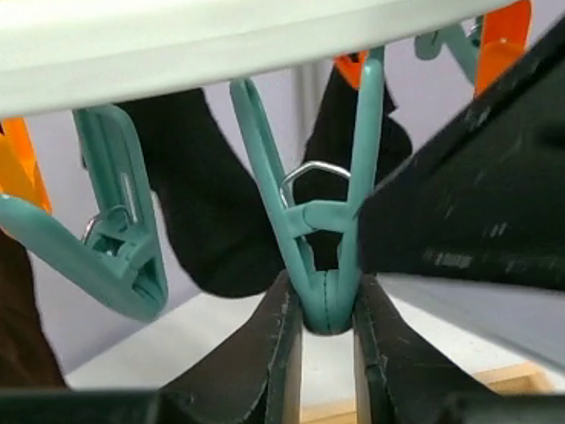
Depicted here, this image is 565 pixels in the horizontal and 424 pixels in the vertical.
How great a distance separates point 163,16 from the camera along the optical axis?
4.09 inches

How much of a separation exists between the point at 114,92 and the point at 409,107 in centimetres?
65.5

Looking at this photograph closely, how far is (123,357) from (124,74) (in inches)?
25.71

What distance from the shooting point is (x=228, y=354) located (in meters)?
0.094

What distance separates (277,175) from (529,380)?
517mm

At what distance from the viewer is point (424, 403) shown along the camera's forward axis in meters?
0.071

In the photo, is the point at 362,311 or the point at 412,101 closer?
the point at 362,311

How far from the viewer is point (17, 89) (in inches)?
4.07

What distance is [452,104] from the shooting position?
0.674m

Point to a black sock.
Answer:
(210, 218)

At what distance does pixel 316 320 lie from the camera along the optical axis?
127 mm

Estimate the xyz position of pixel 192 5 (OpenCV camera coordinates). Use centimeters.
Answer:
(-1.5, -3.5, 10.4)

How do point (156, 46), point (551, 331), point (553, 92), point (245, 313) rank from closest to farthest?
point (553, 92), point (156, 46), point (551, 331), point (245, 313)

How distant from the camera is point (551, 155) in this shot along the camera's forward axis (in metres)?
0.084

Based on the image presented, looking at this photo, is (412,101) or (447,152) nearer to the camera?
(447,152)

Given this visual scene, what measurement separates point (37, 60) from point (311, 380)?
592mm

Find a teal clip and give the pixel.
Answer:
(317,233)

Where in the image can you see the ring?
(204, 13)

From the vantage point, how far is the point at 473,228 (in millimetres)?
90

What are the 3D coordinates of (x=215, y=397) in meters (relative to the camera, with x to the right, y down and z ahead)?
(-0.008, 0.023, 0.076)
